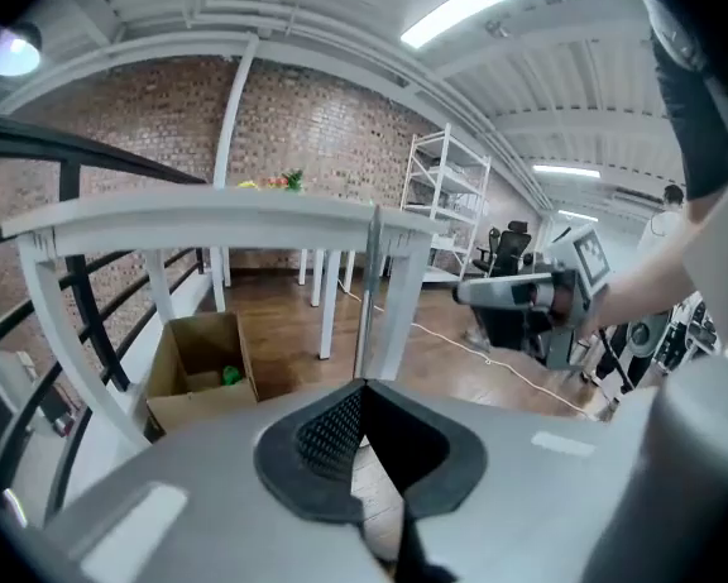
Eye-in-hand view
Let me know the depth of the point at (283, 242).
~0.25 metres
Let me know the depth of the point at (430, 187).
~2.53 metres
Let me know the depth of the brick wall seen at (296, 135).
~1.55 metres
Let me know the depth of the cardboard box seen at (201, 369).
~0.68 metres
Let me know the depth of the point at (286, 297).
~1.56 metres
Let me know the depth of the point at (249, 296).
~1.46 metres
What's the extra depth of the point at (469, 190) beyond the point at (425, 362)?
~1.11 metres
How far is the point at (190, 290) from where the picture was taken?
~1.15 metres
